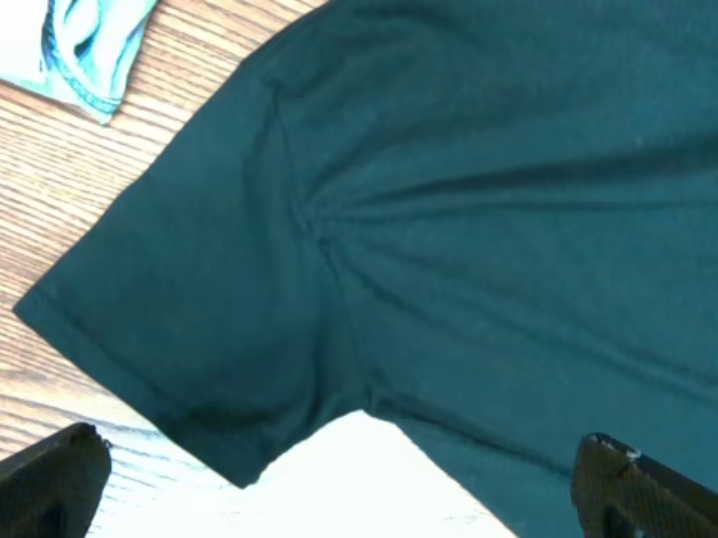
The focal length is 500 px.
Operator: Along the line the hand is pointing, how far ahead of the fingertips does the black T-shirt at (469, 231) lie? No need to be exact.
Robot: 20 cm from the fingertips.
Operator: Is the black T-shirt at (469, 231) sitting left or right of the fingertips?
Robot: I'd say right.
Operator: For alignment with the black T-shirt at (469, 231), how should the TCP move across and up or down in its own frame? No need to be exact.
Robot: It's 8 cm to the right and 3 cm down in the gripper's frame.
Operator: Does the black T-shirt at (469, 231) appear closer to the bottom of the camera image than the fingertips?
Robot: No.
